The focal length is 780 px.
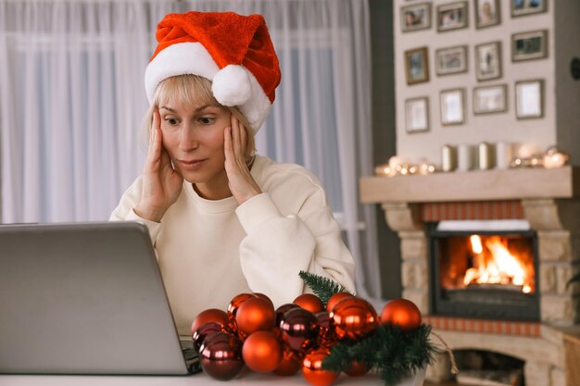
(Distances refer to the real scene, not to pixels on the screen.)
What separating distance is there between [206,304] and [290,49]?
374 centimetres

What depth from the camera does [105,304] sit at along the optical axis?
0.84 metres

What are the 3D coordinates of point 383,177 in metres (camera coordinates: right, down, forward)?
(0.52, -0.09, 4.40)

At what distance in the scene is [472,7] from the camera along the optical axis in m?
4.30

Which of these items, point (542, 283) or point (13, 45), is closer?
point (542, 283)

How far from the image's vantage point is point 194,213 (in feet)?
5.26

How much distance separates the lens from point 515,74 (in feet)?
13.6

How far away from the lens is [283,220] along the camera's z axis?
53.3 inches

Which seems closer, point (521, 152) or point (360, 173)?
point (521, 152)

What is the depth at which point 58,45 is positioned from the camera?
16.3 ft

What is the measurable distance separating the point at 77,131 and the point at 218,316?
4.26 meters

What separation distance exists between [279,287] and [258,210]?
0.49 ft

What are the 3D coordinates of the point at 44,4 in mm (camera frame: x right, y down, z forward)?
(-1560, -1199, 4969)

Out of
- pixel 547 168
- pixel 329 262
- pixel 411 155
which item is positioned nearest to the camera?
pixel 329 262

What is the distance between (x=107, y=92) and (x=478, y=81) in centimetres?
231

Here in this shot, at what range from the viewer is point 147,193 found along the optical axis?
1.51 m

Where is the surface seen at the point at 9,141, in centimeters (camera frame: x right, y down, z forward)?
(-176, -33, 492)

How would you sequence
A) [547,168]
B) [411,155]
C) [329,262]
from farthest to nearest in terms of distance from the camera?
[411,155] → [547,168] → [329,262]

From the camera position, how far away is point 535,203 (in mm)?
3871

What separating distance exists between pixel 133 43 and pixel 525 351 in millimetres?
2988

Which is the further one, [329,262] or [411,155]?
[411,155]

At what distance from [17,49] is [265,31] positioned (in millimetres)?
3870

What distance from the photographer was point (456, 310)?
14.0 ft
